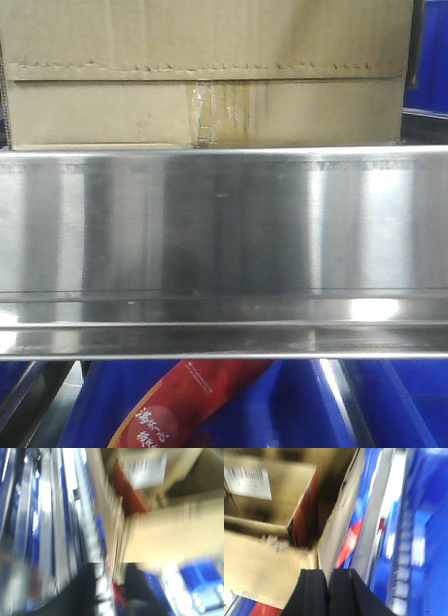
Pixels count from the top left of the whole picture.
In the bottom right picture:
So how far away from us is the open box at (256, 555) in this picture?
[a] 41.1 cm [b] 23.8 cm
b
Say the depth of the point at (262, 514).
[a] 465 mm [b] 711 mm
a
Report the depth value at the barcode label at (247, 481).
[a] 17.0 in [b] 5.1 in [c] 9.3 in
a
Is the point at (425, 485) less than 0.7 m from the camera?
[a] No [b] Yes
b
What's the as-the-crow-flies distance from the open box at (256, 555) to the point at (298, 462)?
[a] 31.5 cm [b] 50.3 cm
a
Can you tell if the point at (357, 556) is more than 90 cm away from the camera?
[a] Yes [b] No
b
